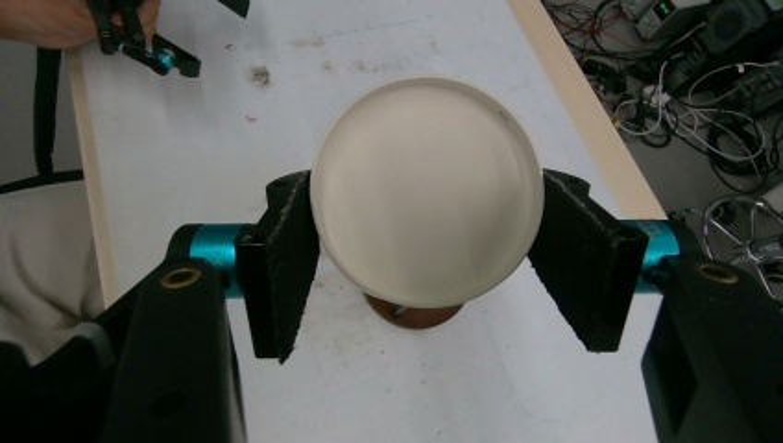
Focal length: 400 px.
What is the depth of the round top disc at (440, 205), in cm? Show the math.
Physical size ≈ 5.6 cm
Endpoints: (346, 111), (509, 274)
Size in the image = √((509 − 346)² + (274 − 111)²) = 231 px
Distance = focal length × physical size / size in the image = 400 × 5.6 / 231 = 9.7 cm
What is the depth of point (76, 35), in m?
0.362
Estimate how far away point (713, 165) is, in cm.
124.7
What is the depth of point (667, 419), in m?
0.065
